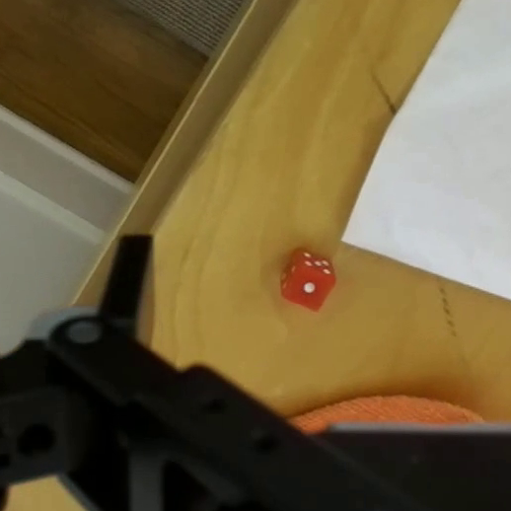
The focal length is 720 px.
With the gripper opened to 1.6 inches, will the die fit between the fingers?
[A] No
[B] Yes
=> [B] Yes
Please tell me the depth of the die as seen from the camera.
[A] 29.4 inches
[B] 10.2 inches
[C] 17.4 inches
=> [B] 10.2 inches
